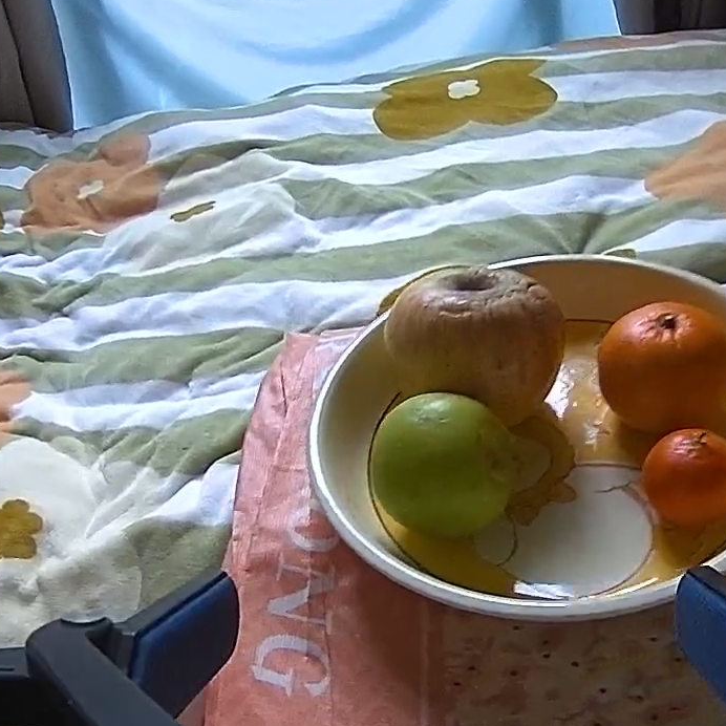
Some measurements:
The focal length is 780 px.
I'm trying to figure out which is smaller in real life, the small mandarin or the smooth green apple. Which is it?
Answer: the small mandarin
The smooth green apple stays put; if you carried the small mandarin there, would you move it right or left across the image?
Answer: left
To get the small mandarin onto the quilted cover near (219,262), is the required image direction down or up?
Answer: up
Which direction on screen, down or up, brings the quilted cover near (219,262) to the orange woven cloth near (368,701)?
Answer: down
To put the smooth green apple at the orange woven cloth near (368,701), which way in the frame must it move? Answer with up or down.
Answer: down
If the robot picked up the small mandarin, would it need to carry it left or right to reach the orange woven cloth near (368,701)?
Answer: left
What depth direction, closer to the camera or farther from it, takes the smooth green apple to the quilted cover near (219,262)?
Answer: farther
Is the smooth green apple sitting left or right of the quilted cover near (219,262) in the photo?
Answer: right
